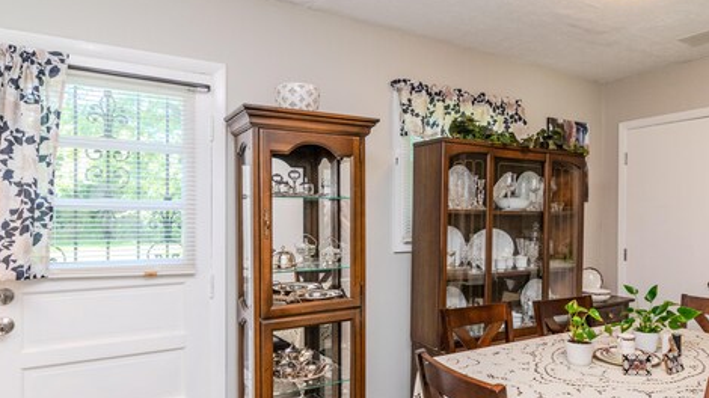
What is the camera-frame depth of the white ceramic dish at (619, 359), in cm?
219.2
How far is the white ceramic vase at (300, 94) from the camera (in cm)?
244.5
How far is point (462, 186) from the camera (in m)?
3.02
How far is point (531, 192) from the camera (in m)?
3.33
